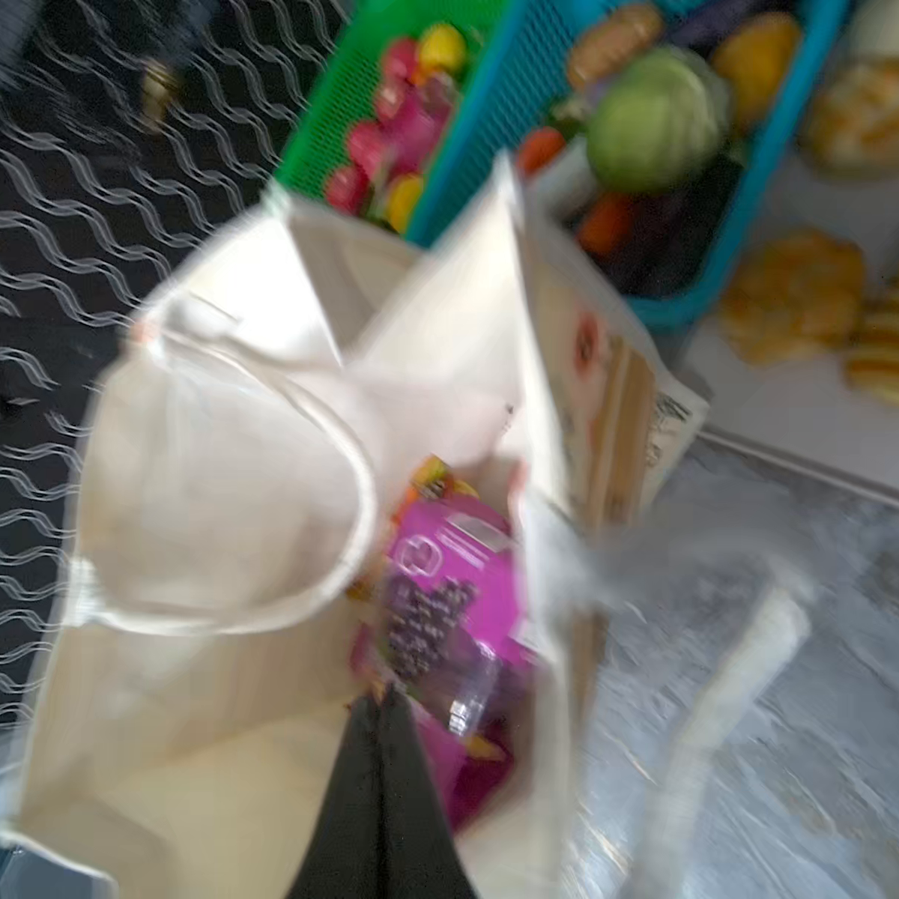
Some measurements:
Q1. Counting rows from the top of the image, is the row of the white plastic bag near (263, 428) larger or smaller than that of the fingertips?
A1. Smaller

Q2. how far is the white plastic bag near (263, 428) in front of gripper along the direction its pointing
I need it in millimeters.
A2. 185

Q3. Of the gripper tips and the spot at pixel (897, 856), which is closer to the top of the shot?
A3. The gripper tips

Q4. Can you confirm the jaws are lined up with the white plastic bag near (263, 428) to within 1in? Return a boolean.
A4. False

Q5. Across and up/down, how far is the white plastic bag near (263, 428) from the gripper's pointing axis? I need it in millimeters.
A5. left by 60, then down by 32

